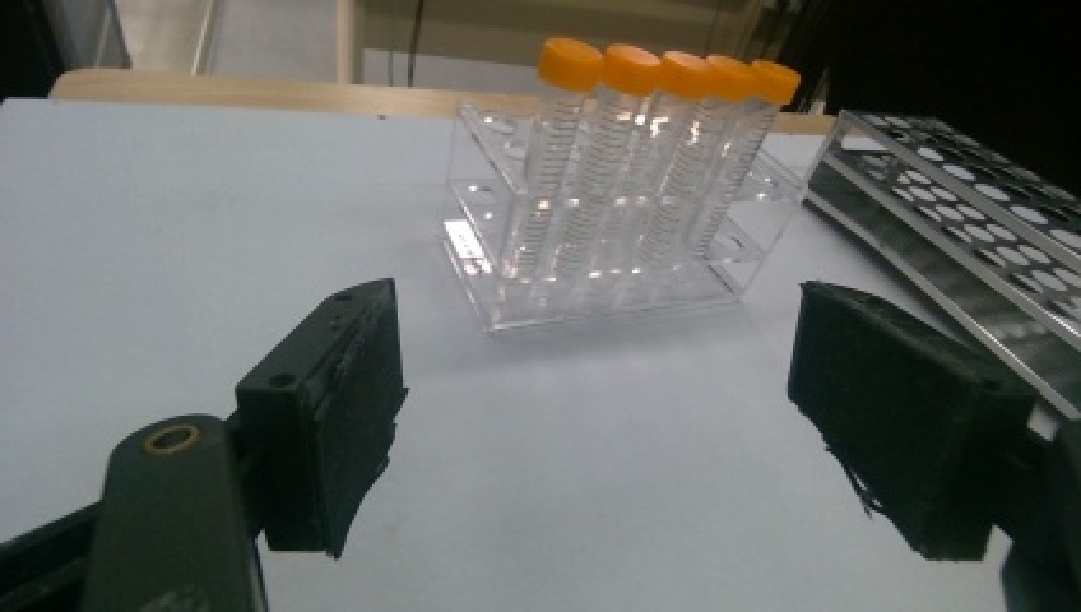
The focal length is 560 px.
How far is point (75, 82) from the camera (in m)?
0.371
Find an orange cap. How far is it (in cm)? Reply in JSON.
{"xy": [572, 62], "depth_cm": 18.0}
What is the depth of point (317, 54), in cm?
218.7
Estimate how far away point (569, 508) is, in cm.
19.3
